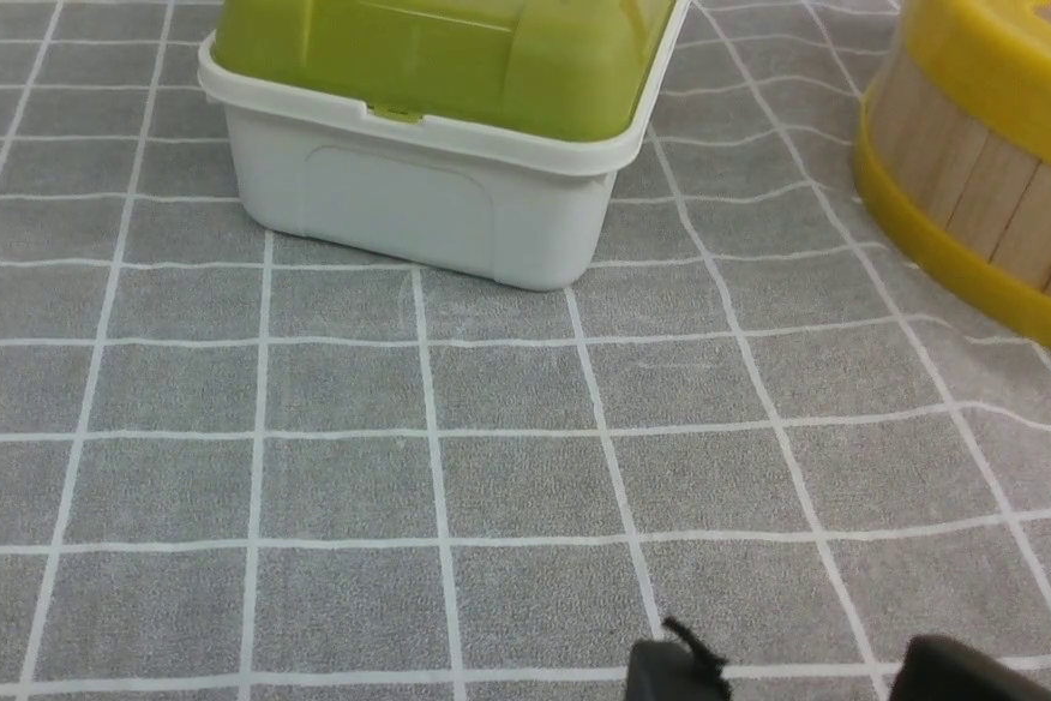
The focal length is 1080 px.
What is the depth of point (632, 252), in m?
0.388
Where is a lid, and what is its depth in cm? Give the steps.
Location: (532, 67)
Edges: (228, 70), (649, 70)
Apparent size = 649 − 228 = 421 px
Physical size ≈ 12.6 cm
Depth = focal length × physical size / apparent size = 1080 × 12.6 / 421 = 32.3 cm
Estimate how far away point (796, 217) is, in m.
0.407
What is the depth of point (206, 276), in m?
0.369
